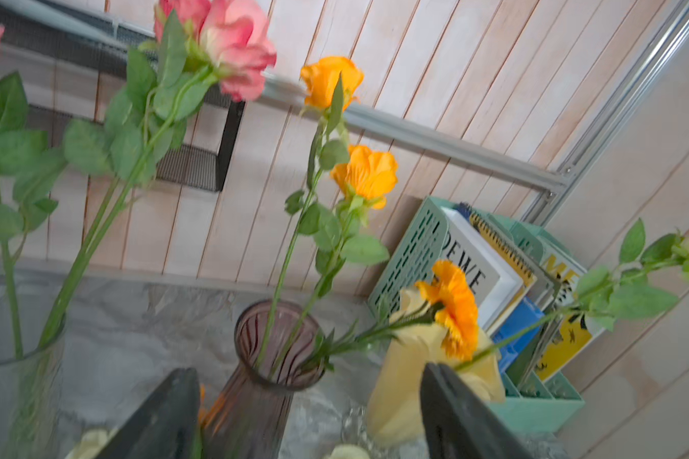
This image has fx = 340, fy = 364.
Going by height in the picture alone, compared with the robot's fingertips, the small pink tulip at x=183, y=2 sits higher.
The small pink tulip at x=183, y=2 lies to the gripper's left.
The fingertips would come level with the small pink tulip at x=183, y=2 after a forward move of 26 cm.
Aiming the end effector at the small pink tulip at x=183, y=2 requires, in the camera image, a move up.
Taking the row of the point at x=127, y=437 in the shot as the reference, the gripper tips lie above it.
